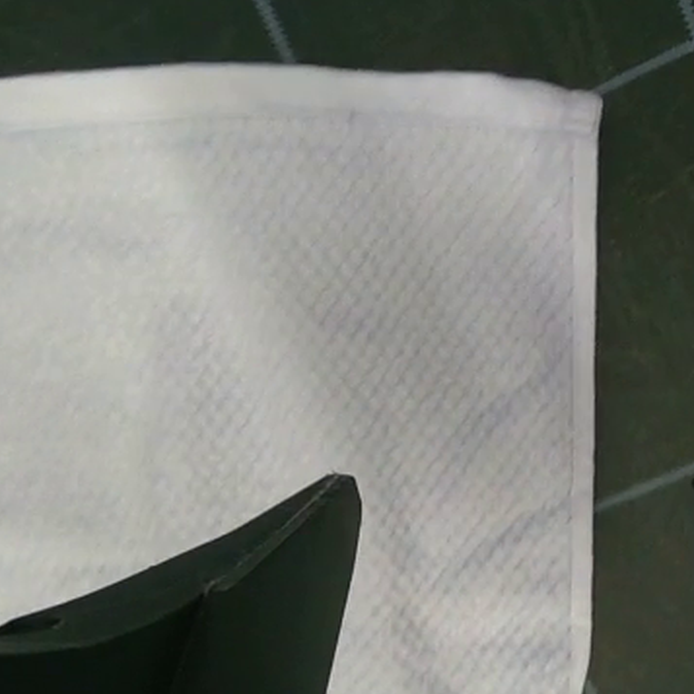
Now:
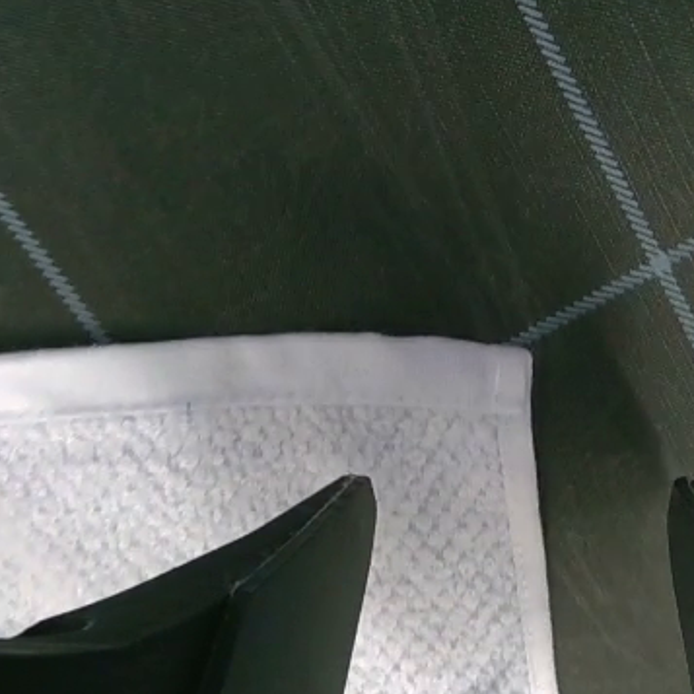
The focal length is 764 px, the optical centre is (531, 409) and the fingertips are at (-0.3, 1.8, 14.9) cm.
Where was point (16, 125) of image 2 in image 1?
out of view
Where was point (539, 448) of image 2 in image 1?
[600, 192]
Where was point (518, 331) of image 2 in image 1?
[593, 83]
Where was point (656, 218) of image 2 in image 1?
out of view
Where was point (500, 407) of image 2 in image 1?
[566, 149]
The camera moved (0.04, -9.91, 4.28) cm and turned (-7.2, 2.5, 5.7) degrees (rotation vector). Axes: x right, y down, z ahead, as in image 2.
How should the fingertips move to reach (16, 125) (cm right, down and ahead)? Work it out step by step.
Same point in image 1: out of view, so can't triangulate
Depth ≈ 14.0 cm
Right of the camera ≈ -9.6 cm
Down from the camera ≈ -5.3 cm
Offset = (right, down, depth) - fingertips = (-9.6, -5.3, 14.0) - (-0.3, 1.8, 14.9) = (-9.3, -7.1, -0.9) cm
Would closing now pinch that exact spot? no
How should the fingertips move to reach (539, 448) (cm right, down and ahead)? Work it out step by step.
Same point in image 1: (600, 192)
Lens distortion: small
Without the rotation = (600, 192) rotated by (7.2, -2.5, -5.7) degrees = (541, 80)
Disparity in y = 80 - 448 = -368 px
Pixels from centre = 80 - 409 = -329 px
Depth = (focal length · move down - pixels from centre · move ahead) / disparity = (764 · (-9.91) - (-329) · 4.28) / (-368) = (-7571.24 - (-1408.12)) / (-368) = -6163.12 / (-368) = 16.7 cm
Right of the camera = (x - centre x) · depth / focal length = (539 - 531) · 16.7 / 764 = 0.2 cm
Down from the camera = (y - centre y) · depth / focal length = (448 - 409) · 16.7 / 764 = 0.9 cm
Offset = (right, down, depth) - fingertips = (0.2, 0.9, 16.7) - (-0.3, 1.8, 14.9) = (0.5, -0.9, 1.8) cm
Would closing now pinch that exact spot? no
